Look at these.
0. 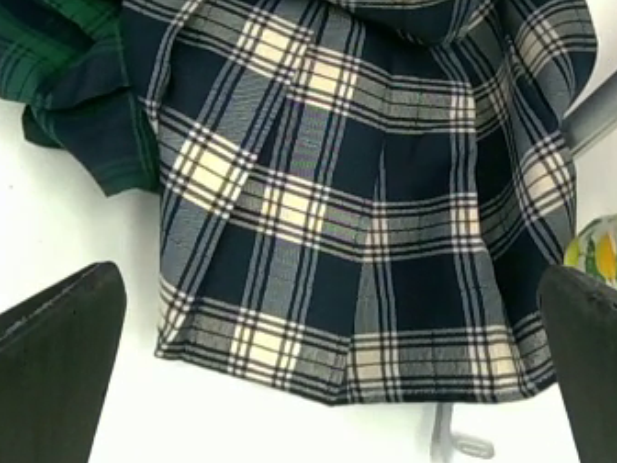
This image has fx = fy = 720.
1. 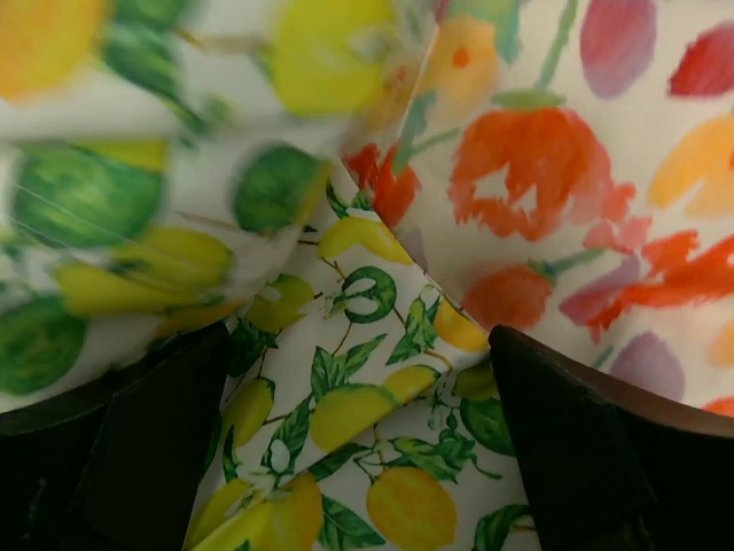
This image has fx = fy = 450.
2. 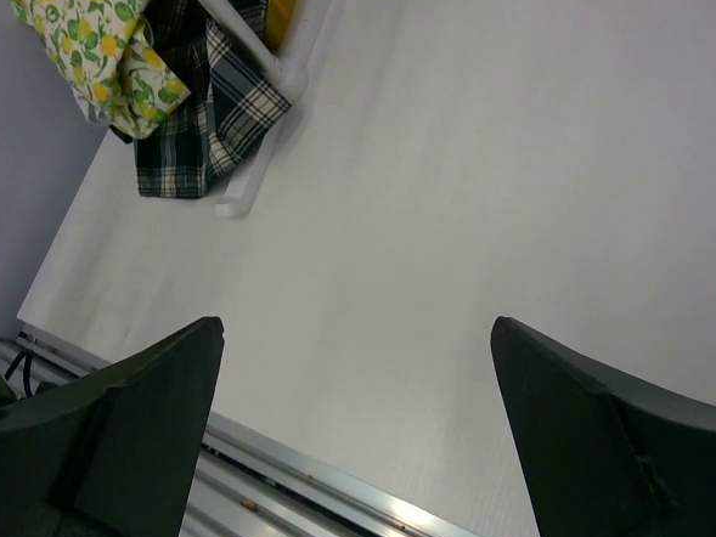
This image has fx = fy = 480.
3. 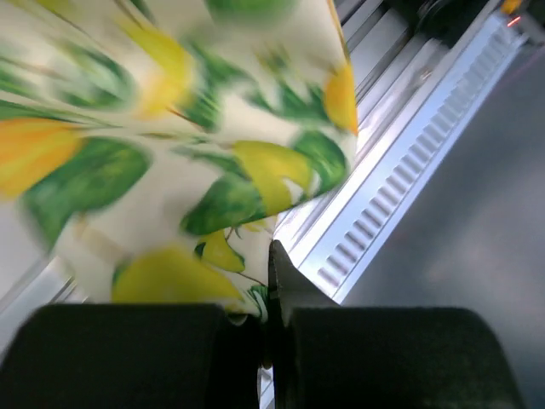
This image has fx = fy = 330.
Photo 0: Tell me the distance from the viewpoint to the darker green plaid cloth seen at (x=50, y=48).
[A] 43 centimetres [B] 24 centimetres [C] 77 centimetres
[A] 43 centimetres
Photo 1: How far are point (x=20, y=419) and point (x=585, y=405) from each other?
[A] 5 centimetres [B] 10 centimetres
[B] 10 centimetres
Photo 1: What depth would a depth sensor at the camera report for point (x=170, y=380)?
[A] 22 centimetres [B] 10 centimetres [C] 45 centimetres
[B] 10 centimetres
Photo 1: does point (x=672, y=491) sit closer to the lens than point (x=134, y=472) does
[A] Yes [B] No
[A] Yes
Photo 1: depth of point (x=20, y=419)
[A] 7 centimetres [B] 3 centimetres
[A] 7 centimetres
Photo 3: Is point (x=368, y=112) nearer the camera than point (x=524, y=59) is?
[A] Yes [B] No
[A] Yes
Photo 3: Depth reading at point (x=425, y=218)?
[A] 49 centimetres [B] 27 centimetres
[B] 27 centimetres
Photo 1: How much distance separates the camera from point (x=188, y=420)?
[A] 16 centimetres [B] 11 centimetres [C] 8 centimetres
[B] 11 centimetres
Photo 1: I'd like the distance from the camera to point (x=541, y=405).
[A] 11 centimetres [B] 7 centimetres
[A] 11 centimetres
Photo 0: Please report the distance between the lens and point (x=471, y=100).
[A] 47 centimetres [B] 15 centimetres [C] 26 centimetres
[A] 47 centimetres
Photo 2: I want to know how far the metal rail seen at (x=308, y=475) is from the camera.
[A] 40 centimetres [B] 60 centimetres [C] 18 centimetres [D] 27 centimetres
[A] 40 centimetres
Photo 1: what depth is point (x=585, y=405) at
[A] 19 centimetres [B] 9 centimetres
[B] 9 centimetres
